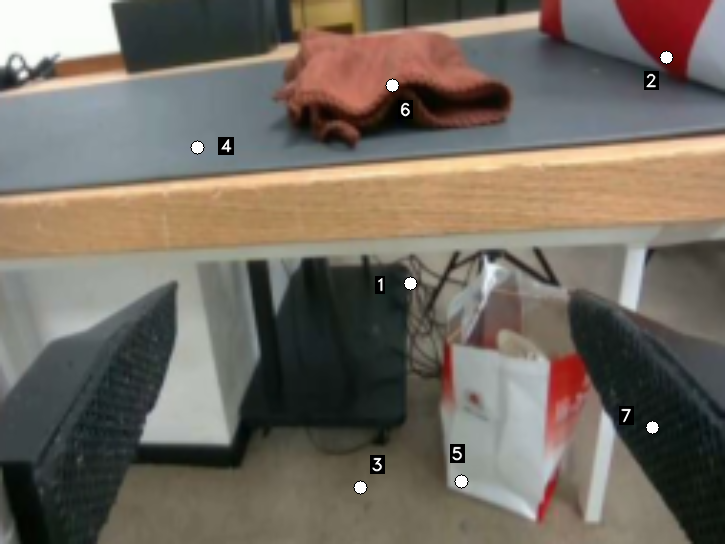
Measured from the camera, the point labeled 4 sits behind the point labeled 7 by 6 in.
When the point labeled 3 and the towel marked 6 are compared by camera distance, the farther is the point labeled 3.
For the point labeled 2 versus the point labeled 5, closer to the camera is the point labeled 2.
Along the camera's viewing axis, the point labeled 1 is 62 in out.
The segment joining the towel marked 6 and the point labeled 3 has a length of 37 in.
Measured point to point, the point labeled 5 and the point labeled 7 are 39 in apart.
